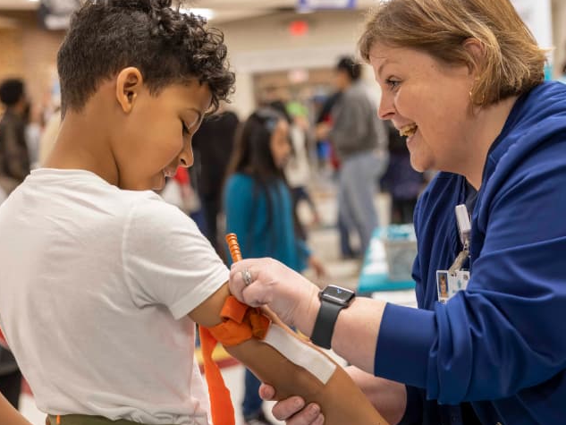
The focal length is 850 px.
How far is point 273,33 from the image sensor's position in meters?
18.8

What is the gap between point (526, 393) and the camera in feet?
3.93

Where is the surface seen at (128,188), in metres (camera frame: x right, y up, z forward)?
(-0.22, 0.03, 1.22)

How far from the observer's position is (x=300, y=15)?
730 inches

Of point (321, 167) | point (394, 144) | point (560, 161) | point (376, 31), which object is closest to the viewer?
point (560, 161)

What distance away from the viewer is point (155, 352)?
1.15 m

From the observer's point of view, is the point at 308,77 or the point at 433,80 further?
the point at 308,77

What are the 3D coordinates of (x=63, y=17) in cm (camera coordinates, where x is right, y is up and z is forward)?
(-219, 194, 859)

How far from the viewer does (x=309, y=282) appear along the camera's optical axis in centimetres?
124

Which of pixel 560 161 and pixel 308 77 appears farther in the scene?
pixel 308 77

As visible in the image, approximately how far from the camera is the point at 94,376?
45.4 inches

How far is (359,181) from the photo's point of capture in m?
8.02

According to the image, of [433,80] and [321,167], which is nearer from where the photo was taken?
[433,80]

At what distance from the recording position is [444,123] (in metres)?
1.36

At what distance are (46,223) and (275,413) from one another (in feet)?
1.41

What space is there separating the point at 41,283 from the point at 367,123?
694cm

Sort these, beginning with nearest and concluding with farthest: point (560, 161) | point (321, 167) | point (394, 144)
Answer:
point (560, 161) < point (394, 144) < point (321, 167)

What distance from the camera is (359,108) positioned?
26.0 feet

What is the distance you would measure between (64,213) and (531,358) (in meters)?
0.65

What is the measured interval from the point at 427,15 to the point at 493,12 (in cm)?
11

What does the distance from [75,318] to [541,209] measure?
25.2 inches

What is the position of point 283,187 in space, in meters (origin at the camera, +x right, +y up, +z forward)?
(0.00, 0.12, 4.17)

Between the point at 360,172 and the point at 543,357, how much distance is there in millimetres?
6947
